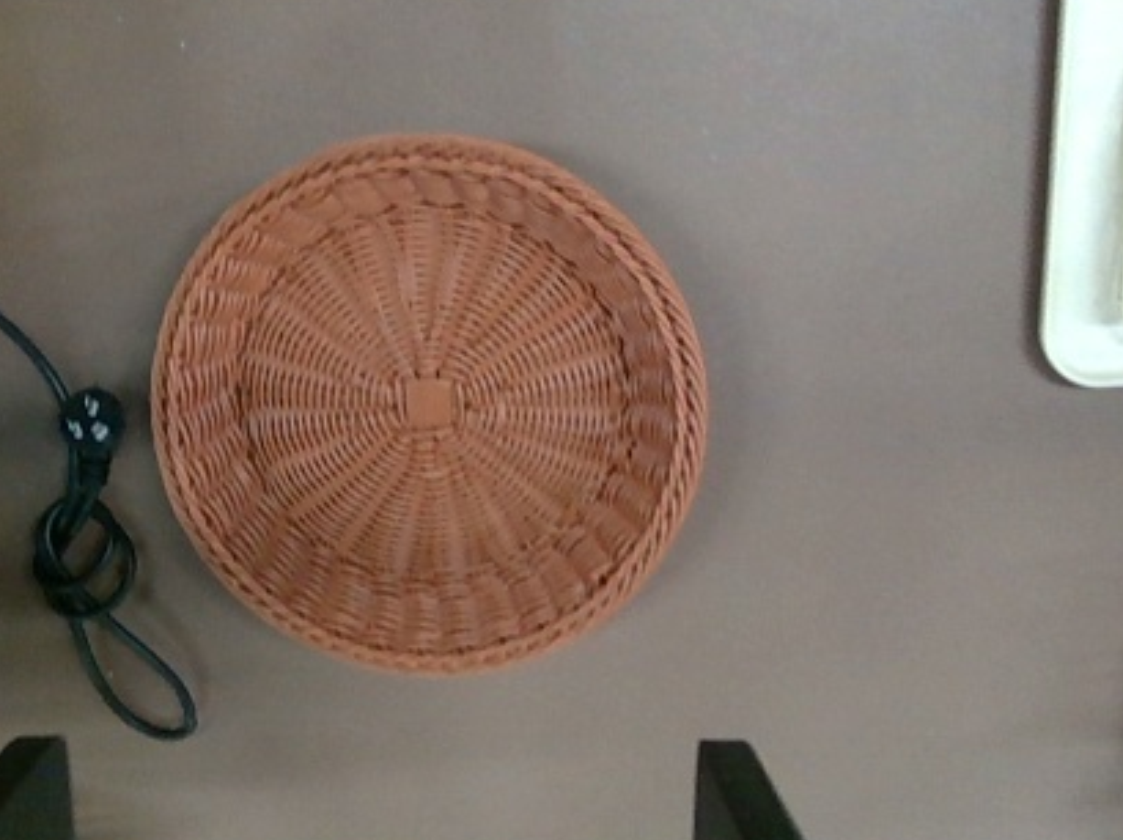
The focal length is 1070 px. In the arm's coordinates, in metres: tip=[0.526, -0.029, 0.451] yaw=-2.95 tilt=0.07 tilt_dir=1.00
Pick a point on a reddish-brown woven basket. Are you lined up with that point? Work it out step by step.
Reddish-brown woven basket: at (429, 404)
Going straight down, the gripper lands at: (482, 337)
Offset right in the picture ≈ -0.030 m
Offset up in the picture ≈ -0.038 m
Picture right, in the arm's axes = (cos(yaw), sin(yaw)) = (cos(-2.95), sin(-2.95)) = (-0.982, -0.190)
Picture up, in the arm's axes = (-sin(yaw), cos(yaw)) = (0.190, -0.982)
Move = offset right × picture right + offset up × picture up = -0.030 × (-0.982, -0.190) + (-0.038) × (0.190, -0.982) = (0.022, 0.043) m
Goal = tip + move = (0.526, -0.029) + (0.022, 0.043) = (0.548, 0.014) m
Length of the move = √(0.022² + 0.043²) = 0.048 m
Lined up (within 0.02 m)? 0.048 ≥ 0.02, so no
